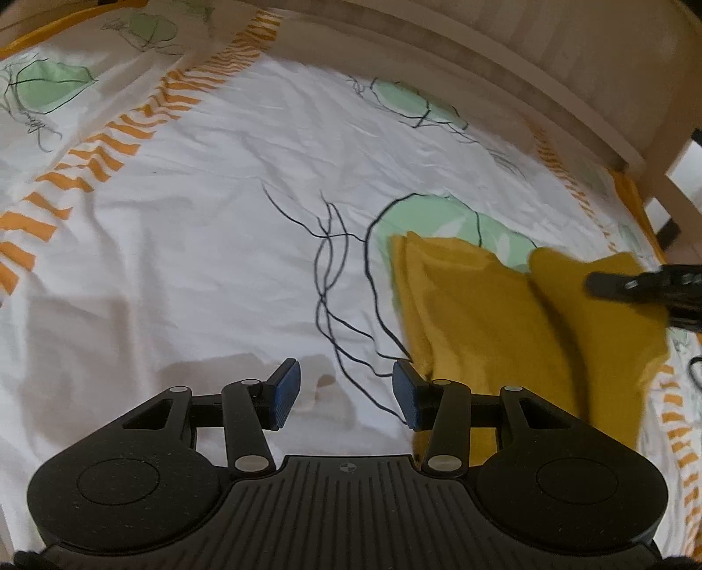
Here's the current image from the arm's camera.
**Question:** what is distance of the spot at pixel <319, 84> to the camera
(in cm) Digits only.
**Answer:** 50.7

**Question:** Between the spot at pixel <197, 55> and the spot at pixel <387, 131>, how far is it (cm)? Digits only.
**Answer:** 38.8

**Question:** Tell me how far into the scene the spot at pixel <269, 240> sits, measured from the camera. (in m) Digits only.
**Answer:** 0.243

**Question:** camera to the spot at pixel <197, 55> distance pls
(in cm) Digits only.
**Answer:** 43.6

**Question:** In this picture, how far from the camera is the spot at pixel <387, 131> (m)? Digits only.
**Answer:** 0.455

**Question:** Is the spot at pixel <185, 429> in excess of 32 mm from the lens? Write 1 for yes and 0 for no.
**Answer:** 1

